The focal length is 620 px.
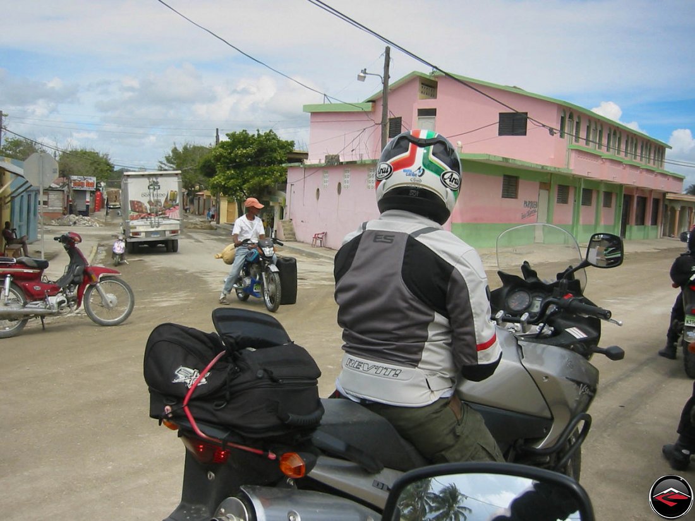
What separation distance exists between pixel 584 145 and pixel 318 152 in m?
13.9

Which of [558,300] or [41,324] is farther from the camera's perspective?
[41,324]

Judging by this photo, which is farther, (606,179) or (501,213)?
(606,179)

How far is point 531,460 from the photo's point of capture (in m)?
2.88

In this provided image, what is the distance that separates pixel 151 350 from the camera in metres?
1.93

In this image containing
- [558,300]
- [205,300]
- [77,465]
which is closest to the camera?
[558,300]

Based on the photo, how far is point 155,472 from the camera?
3.93 meters

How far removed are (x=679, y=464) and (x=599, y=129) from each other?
32.9 m

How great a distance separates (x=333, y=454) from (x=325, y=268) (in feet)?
52.8

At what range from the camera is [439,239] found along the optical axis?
2207 millimetres

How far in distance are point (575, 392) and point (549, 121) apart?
27.3 m

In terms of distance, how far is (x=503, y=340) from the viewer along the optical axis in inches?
115

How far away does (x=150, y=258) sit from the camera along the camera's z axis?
68.7 ft

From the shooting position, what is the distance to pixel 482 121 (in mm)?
28406

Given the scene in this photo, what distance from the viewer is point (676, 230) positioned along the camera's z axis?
4906 centimetres

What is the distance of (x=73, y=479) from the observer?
3.81 m

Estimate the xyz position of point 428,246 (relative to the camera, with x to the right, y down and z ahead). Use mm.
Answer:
(281, -48, 2180)

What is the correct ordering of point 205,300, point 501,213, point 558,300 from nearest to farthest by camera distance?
point 558,300
point 205,300
point 501,213

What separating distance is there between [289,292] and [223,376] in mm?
8530

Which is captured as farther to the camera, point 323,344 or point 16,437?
point 323,344

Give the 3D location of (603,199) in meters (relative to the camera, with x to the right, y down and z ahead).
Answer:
(13.84, -3.31, 33.75)

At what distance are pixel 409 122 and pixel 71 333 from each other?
22.7 m

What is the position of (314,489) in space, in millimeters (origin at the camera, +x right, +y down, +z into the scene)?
(-105, 741, 2025)
